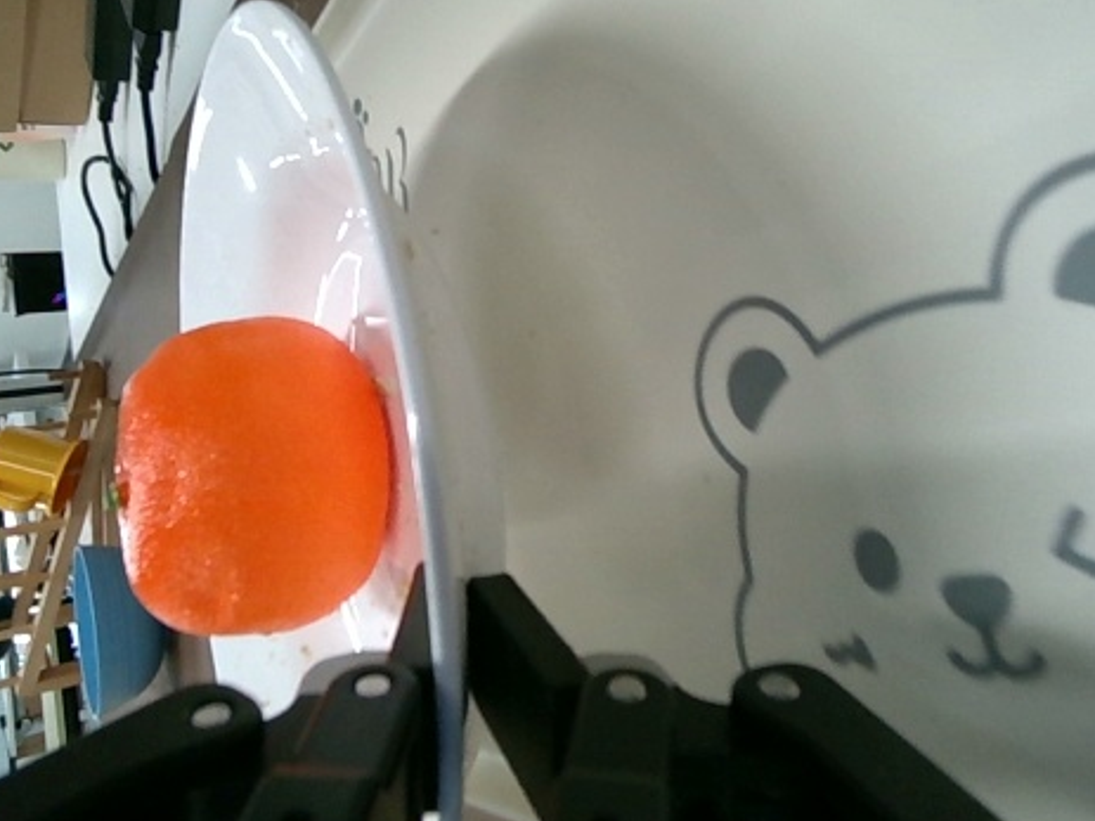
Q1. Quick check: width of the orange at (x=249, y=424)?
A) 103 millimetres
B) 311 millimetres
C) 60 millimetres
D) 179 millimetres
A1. C)

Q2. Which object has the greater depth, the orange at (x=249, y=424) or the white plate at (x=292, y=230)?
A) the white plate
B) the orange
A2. A)

